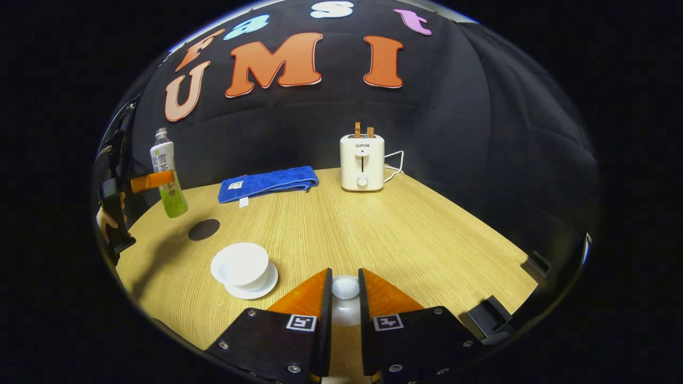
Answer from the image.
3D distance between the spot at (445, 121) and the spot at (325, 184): 620 millimeters
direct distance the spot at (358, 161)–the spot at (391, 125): 337 millimeters
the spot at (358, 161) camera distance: 482 millimeters
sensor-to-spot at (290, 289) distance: 196 millimeters
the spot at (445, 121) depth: 592 millimeters
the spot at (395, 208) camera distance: 414 millimeters
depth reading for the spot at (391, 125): 656 millimeters
